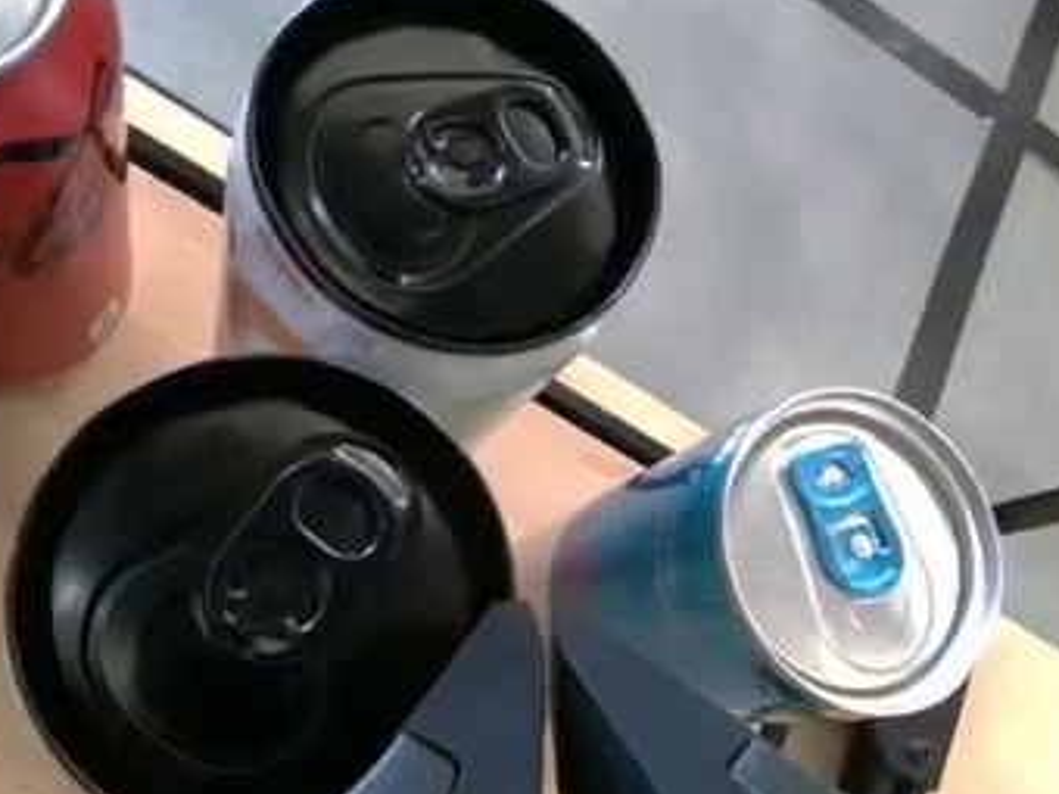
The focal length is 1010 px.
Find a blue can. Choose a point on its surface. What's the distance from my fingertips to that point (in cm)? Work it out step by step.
Where the fingertips would meet: at (568, 648), depth ≈ 10.9 cm
Blue can: at (798, 574), depth ≈ 15.4 cm
Forward = object depth − fingertip depth = 15.4 − 10.9 = 4.5 cm
Right of the fingertips ≈ 4.0 cm
Down from the fingertips ≈ -0.3 cm
Distance = √(forward² + right² + down²) = √(4.5² + 4.0² + (-0.3)²) = 6.0 cm
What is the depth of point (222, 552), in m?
0.11
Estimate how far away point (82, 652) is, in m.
0.11
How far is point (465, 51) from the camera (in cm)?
13.4
